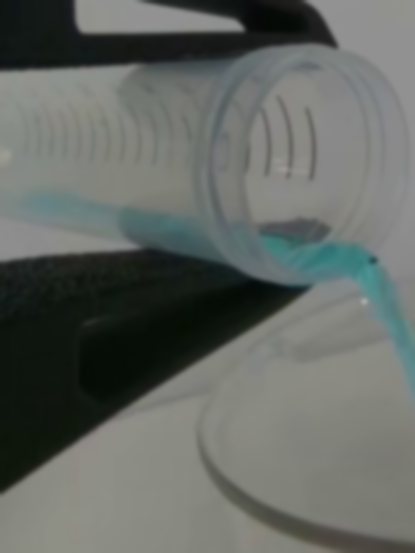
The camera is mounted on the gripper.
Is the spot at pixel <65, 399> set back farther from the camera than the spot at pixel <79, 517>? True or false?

false

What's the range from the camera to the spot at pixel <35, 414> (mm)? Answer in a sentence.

The distance between the camera and the spot at pixel <35, 414> comes out to 79 mm.

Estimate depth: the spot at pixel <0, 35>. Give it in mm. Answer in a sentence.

The distance between the lens and the spot at pixel <0, 35> is 70 mm.

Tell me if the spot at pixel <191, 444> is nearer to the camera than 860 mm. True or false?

true

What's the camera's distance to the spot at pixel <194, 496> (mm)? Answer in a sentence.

The depth of the spot at pixel <194, 496> is 335 mm.

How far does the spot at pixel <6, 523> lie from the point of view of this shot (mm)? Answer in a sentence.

The spot at pixel <6, 523> appears at a camera distance of 348 mm.

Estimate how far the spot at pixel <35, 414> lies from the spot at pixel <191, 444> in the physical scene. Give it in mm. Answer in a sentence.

The real-world distance between the spot at pixel <191, 444> and the spot at pixel <35, 414> is approximately 299 mm.

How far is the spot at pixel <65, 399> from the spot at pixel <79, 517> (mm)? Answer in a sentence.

distance from the spot at pixel <65, 399> to the spot at pixel <79, 517> is roughly 271 mm

